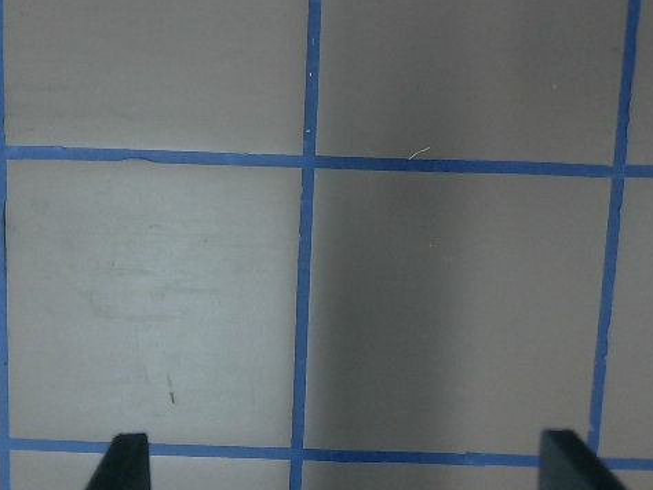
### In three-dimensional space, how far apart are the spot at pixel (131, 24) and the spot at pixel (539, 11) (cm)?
approximately 31 cm

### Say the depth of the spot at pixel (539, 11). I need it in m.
approximately 0.48 m

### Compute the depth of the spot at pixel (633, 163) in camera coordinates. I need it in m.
approximately 0.51 m

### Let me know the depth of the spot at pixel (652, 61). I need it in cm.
approximately 49 cm

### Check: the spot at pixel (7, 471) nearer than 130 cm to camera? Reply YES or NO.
YES

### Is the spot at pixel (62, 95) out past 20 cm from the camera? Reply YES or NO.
YES

